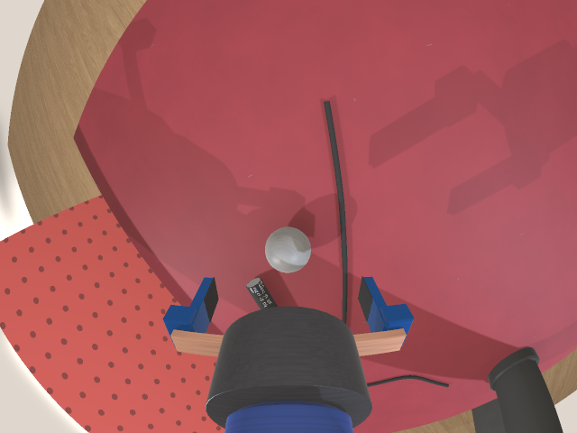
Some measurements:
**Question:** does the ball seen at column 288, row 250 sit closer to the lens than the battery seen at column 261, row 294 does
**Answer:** yes

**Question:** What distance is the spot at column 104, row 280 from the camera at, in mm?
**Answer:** 443 mm from the camera.

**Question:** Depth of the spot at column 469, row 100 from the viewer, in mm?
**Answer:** Close to 141 mm.

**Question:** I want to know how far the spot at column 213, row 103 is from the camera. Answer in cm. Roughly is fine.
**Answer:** Approximately 20 cm.

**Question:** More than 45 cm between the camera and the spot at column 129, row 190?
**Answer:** no

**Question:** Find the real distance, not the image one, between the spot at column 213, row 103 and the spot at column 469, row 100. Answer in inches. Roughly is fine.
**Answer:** That's roughly 9 in.

